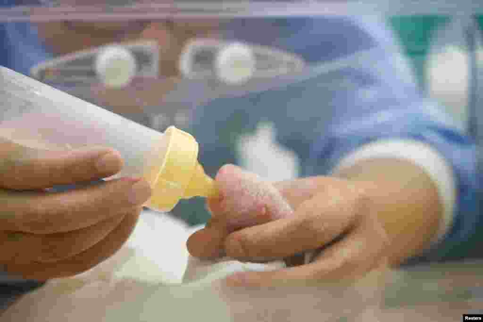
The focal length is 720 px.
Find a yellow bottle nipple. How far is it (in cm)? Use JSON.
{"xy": [177, 172], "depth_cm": 45.9}
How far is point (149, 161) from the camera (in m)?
0.462
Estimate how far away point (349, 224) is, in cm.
51.2
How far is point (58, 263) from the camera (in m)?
0.505
